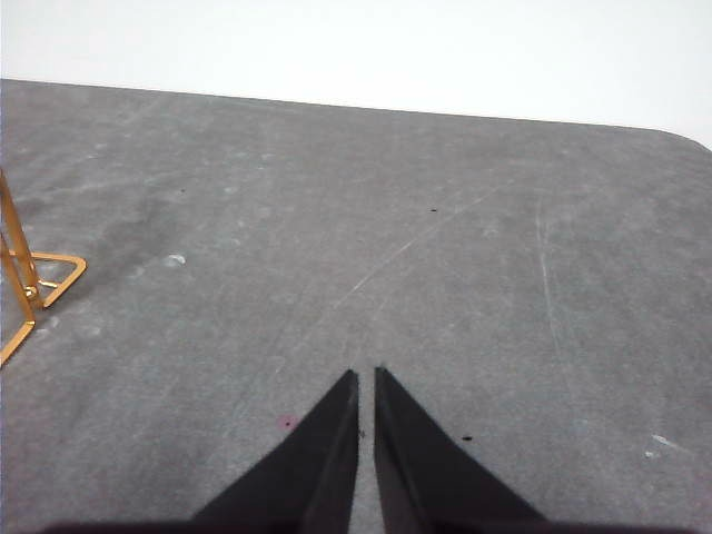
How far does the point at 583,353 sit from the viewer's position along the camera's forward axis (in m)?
0.309

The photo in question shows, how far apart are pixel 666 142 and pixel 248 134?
1.746 ft

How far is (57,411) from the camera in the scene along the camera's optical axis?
0.247 m

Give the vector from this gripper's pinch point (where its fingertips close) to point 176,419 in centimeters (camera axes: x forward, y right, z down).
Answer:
(12.5, -9.4, 4.6)

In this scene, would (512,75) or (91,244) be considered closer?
(91,244)

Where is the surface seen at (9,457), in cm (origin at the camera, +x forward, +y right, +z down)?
(22.4, -15.9, 8.6)

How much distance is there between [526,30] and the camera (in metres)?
0.628

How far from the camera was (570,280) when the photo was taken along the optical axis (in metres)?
0.373

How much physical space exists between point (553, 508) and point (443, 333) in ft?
0.384

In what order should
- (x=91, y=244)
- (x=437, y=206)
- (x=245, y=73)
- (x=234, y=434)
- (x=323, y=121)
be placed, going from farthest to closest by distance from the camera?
(x=245, y=73)
(x=323, y=121)
(x=437, y=206)
(x=91, y=244)
(x=234, y=434)

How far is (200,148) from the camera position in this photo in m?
0.528

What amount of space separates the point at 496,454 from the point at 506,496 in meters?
0.189

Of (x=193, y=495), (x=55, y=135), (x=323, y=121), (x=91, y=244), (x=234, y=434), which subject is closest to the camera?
(x=193, y=495)

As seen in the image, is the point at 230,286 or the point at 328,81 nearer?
the point at 230,286

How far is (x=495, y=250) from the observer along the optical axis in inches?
15.77

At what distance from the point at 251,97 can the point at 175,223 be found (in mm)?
344

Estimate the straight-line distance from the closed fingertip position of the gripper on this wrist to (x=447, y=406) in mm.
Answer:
157

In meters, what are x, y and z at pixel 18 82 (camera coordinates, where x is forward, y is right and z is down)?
(0.667, -0.461, -0.244)

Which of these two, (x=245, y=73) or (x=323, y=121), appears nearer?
(x=323, y=121)

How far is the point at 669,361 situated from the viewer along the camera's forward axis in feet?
1.013

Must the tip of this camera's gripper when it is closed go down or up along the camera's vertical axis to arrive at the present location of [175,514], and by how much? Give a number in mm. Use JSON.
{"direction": "down", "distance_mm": 74}

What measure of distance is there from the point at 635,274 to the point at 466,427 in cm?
21.7

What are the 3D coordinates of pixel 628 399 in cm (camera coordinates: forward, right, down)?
(28.0, 14.6, 7.5)

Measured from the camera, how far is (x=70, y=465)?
22.4 centimetres

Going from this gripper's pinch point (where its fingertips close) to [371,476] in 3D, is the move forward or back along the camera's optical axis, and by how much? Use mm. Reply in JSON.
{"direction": "forward", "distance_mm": 107}

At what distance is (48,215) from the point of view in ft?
1.299

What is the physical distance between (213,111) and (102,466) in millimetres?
496
